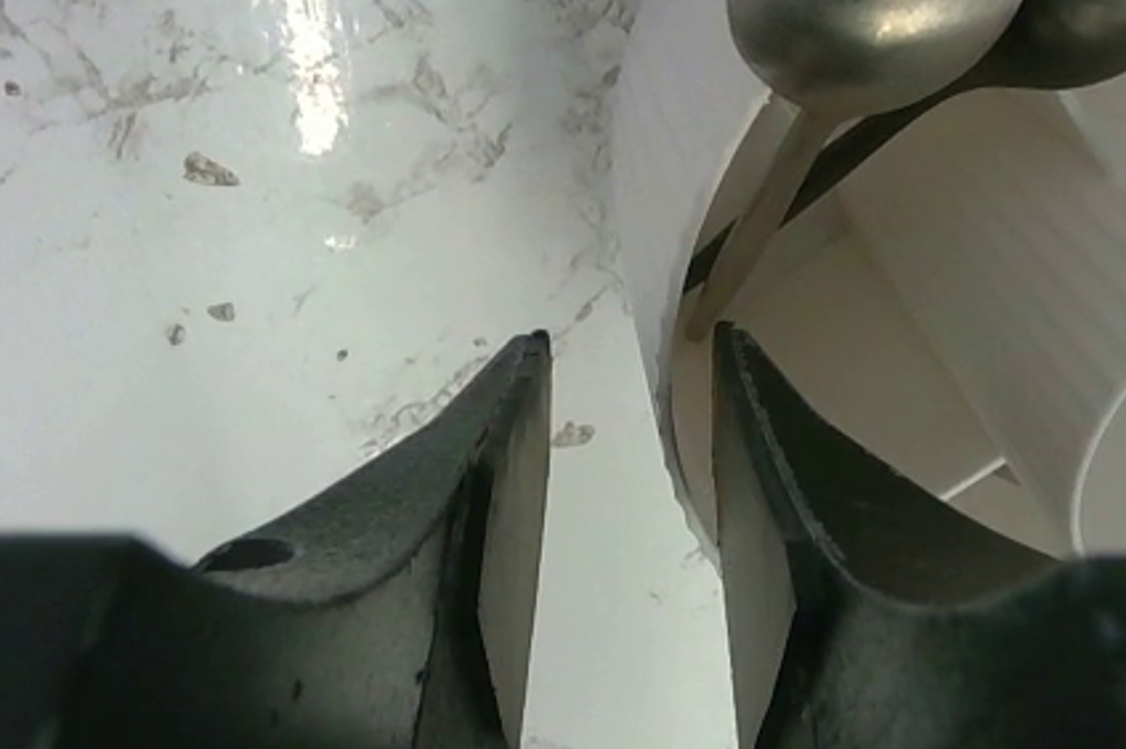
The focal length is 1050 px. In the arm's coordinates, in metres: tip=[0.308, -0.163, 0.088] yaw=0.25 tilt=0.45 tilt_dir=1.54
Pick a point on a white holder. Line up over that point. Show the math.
White holder: at (665, 197)
Going straight down, the gripper lands at: (582, 155)
Gap right in the picture ~ 0.005 m
Gap up in the picture ~ 0.027 m (measured in the arm's xy plane; from this camera angle, the point appears below the landing spot)
Picture right, in the arm's axes = (cos(yaw), sin(yaw)) = (cos(0.25), sin(0.25)) = (0.969, 0.247)
Picture up, in the arm's axes = (-sin(yaw), cos(yaw)) = (-0.247, 0.969)
Move = gap right * picture right + gap up * picture up = 0.005 * (0.969, 0.247) + 0.027 * (-0.247, 0.969) = (-0.002, 0.027) m
Target = tip + move = (0.308, -0.163) + (-0.002, 0.027) = (0.306, -0.136) m
Length of the move = sqrt((-0.002)**2 + 0.027**2) = 0.027 m
Lined up already (within 0.02 m)? 0.027 >= 0.02, so no
